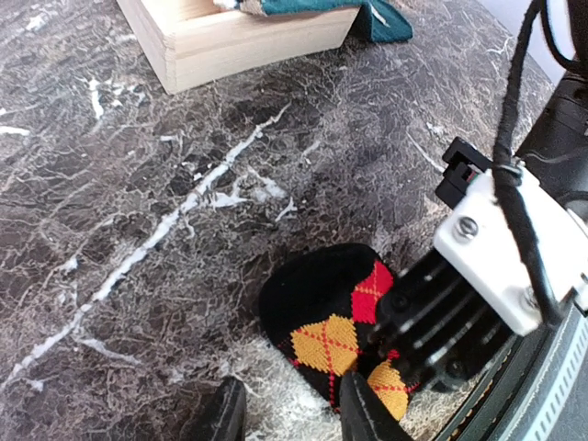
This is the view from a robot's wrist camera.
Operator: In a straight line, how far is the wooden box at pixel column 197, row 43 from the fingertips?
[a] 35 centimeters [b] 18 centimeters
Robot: b
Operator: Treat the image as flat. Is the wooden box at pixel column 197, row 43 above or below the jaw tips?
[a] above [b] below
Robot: a
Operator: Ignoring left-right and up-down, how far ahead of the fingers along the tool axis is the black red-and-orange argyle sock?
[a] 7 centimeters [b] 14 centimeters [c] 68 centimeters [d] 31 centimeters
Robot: a
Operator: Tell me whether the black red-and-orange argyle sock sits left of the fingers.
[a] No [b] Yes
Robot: a
